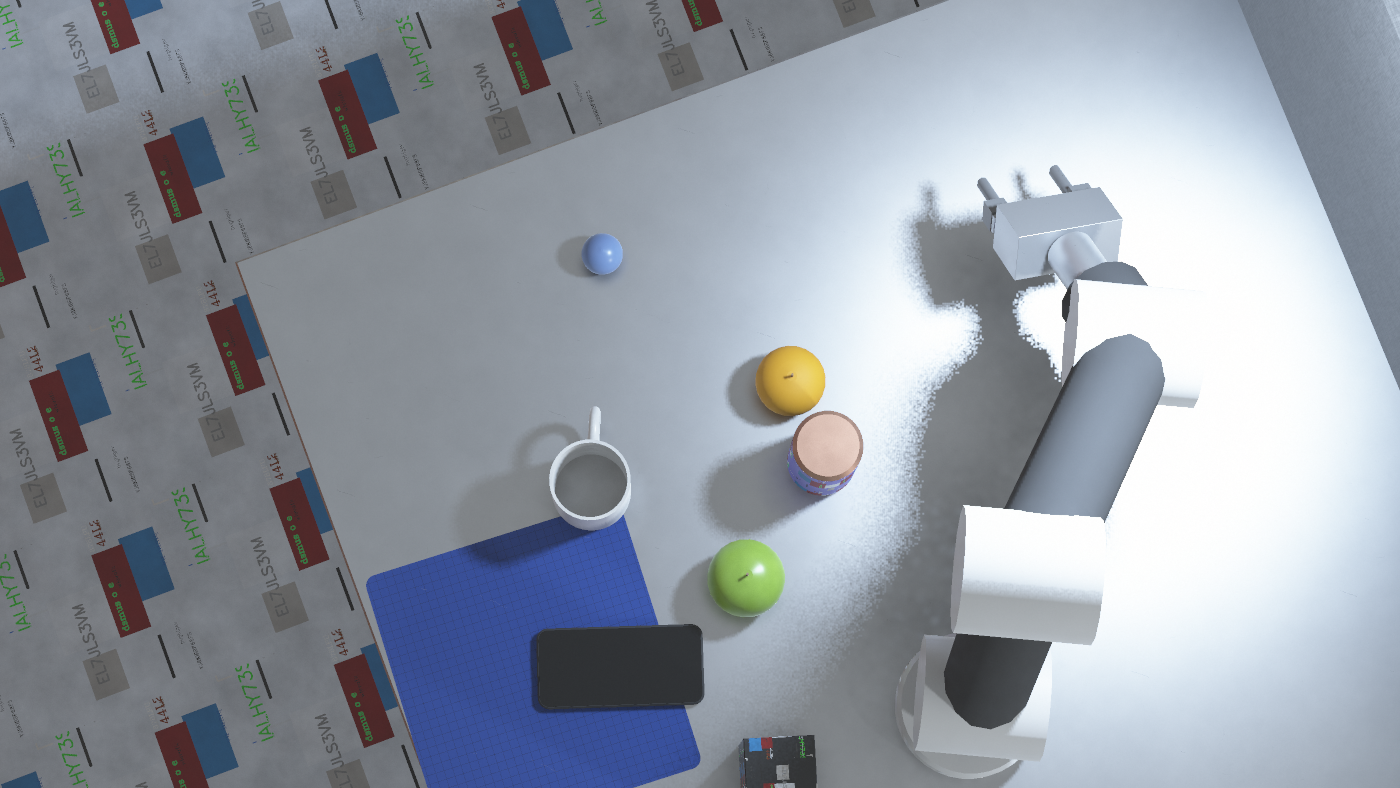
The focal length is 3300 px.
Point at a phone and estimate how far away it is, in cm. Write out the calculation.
Location: (620, 666)
Edges: (537, 669), (703, 664)
Size in the image = √((703 − 537)² + (669 − 664)²) = 166 px
Actual size ≈ 15.7 cm
Depth = focal length × actual size / size in the image = 3300 × 15.7 / 166 = 312.1 cm
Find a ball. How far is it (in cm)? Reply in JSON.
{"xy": [602, 253], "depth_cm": 315.7}
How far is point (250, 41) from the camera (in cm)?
402.4
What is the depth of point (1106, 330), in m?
2.86
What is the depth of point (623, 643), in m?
3.13
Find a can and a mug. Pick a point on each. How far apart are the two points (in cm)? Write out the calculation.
Can: at (825, 452), depth ≈ 305.0 cm
Mug: at (590, 481), depth ≈ 316.1 cm
Offset across the image ≈ 22.3 cm
Depth offset = 316.1 − 305.0 = 11.1 cm
Distance = √(offset across the image² + depth offset²) = √(22.3² + 11.1²) = 24.9 cm
